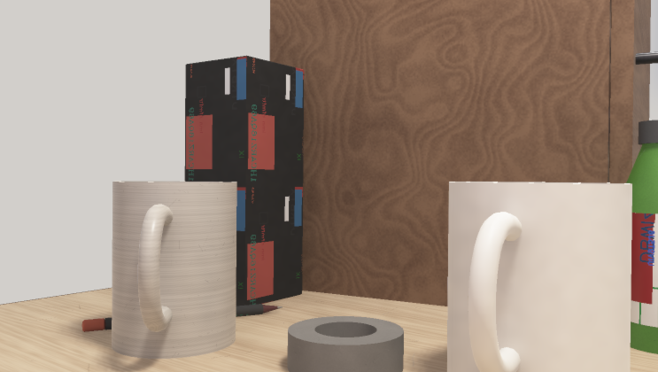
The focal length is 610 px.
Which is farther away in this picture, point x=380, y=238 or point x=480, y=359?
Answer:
Point x=380, y=238.
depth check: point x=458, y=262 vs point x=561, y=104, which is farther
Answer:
Point x=561, y=104.
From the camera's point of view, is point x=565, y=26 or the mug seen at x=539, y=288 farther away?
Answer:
Point x=565, y=26.
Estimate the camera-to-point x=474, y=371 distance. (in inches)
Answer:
About 10.2 inches.
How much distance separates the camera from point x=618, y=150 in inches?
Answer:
About 16.0 inches.
